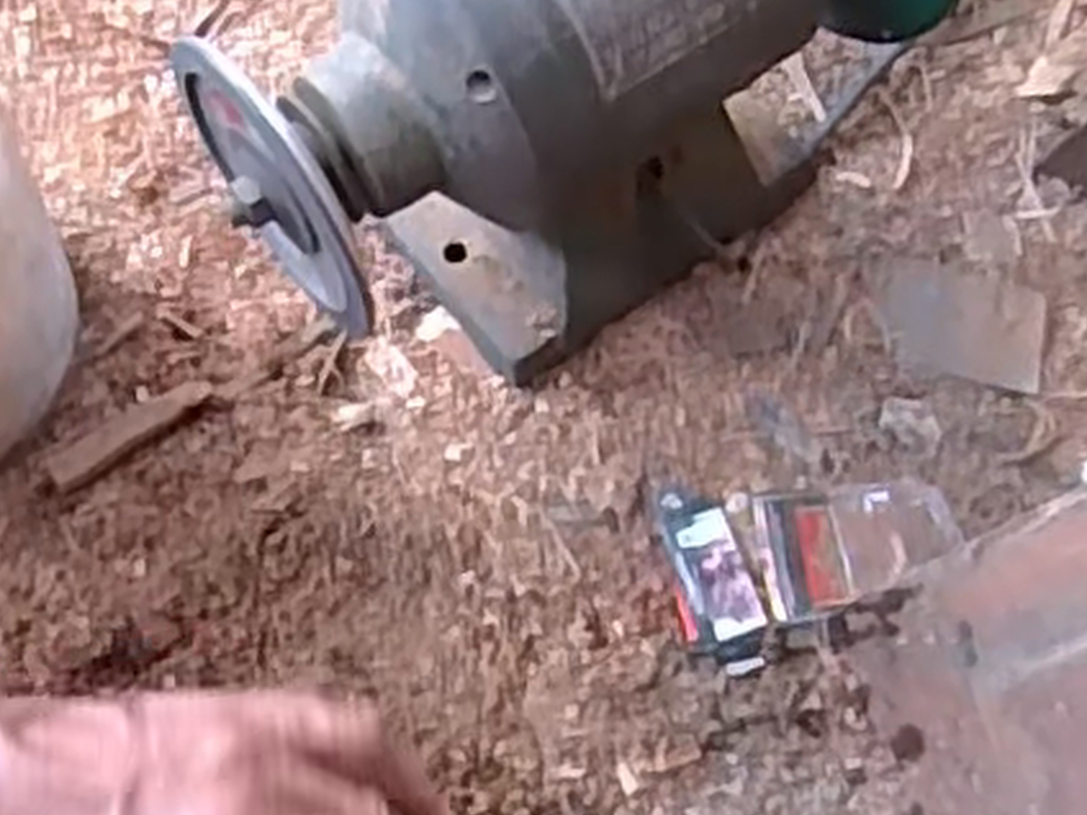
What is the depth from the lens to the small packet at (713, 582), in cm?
57.6
